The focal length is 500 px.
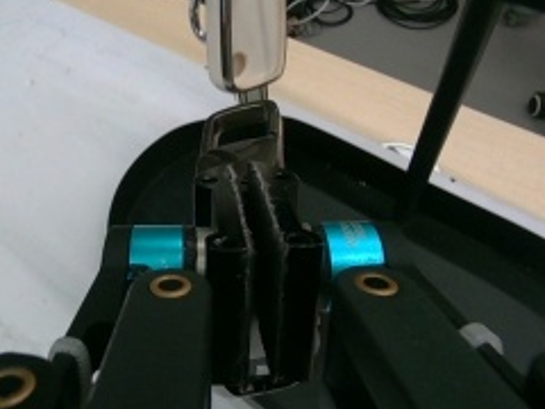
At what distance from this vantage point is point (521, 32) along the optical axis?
1344 mm

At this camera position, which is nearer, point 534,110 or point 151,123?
point 151,123

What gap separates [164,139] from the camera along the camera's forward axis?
0.314 meters

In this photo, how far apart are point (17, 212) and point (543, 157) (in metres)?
0.361

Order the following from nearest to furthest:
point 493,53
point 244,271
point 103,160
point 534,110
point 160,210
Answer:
point 244,271 < point 160,210 < point 103,160 < point 534,110 < point 493,53

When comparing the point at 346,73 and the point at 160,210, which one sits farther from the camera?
the point at 346,73

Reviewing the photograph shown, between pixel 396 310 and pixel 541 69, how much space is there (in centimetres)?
138.8

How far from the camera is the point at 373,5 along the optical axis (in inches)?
55.93

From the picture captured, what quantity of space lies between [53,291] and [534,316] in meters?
0.266

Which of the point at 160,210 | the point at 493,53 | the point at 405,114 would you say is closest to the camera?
the point at 160,210

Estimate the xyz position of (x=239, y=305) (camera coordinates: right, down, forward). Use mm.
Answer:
(-6, 17, 85)

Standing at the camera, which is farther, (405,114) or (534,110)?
(534,110)

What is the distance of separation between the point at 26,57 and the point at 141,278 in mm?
413

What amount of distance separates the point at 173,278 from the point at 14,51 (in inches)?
16.88

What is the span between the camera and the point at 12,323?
274mm

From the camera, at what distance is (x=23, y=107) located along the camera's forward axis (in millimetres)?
372

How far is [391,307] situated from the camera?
2.76 inches

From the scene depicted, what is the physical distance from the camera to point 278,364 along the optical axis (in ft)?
0.289

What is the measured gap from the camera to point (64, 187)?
0.328 meters

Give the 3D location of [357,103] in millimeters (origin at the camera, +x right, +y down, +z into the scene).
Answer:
(63, -78, 390)

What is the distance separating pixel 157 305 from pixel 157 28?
1.406ft

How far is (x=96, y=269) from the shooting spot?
0.294m

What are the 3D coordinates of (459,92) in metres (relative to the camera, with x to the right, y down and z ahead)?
(0.074, -0.046, 0.213)
